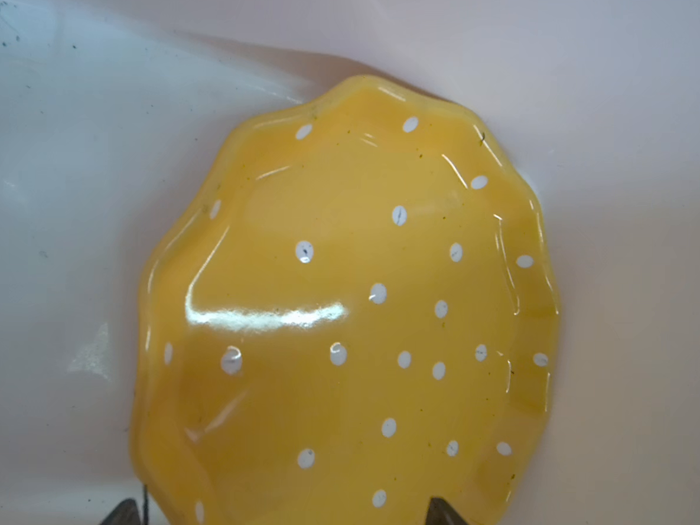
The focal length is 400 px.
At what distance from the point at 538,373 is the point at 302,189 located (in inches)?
5.81

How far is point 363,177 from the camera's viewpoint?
172 millimetres

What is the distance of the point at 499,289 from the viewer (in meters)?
0.205

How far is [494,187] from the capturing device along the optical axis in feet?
0.627

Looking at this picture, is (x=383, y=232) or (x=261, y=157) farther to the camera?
(x=383, y=232)

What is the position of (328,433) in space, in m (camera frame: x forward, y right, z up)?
(0.170, -0.010, -0.070)

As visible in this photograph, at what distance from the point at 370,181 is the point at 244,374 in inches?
3.61

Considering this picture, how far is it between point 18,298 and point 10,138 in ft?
0.185

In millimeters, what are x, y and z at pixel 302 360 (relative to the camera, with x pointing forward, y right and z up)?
(166, -21, -39)

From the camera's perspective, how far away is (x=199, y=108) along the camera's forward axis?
15.5cm

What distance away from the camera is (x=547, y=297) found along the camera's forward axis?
0.692 feet

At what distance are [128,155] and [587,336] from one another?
10.18 inches

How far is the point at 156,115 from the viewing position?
0.488 feet

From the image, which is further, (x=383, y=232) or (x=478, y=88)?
(x=478, y=88)

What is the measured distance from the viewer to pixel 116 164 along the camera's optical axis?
14.5 centimetres

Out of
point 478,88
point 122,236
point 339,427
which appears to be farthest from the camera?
point 478,88

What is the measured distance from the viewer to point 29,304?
0.449 feet

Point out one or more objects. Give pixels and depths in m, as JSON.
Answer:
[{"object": "yellow dotted scalloped plate", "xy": [339, 342], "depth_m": 0.173}]
